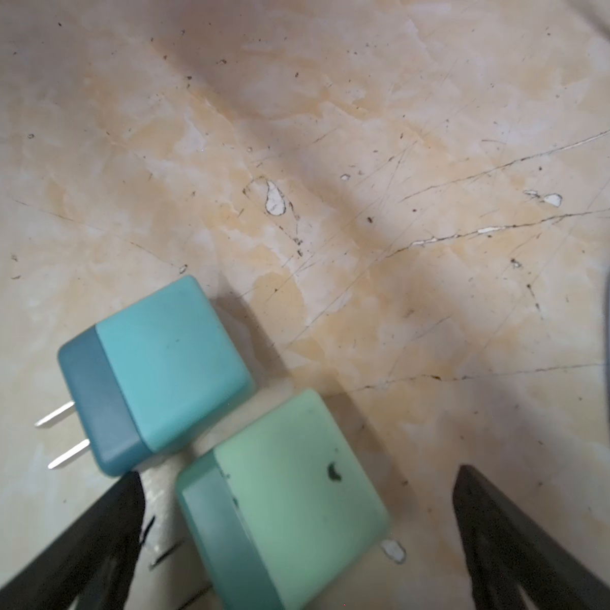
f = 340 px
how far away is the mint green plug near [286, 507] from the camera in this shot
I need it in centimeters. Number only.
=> 8.6
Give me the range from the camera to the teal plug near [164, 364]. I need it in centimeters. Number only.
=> 9.8
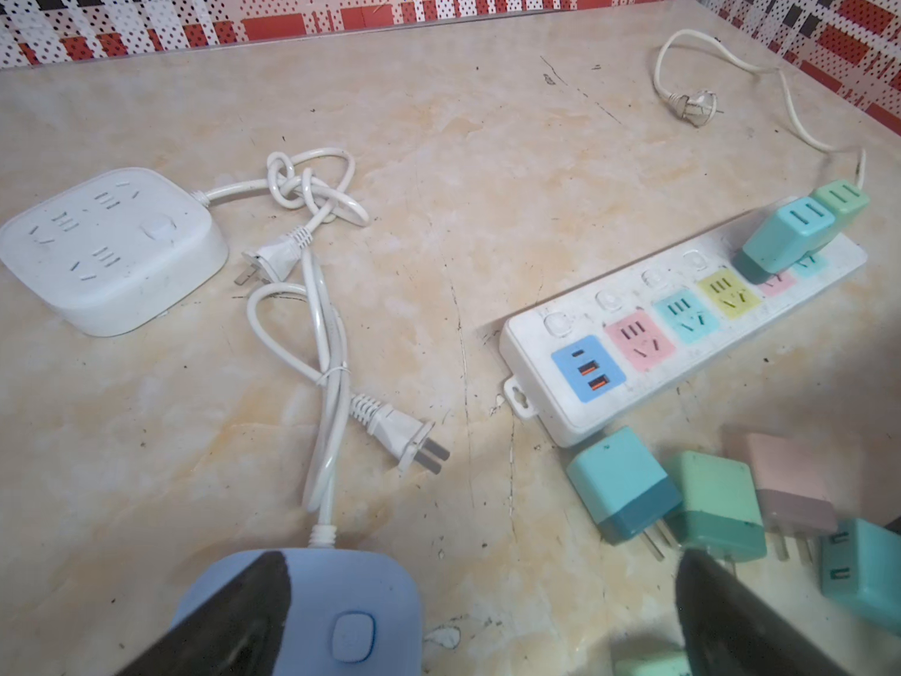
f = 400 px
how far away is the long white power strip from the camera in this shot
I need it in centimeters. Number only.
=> 24.6
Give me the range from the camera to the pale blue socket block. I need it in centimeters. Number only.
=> 15.6
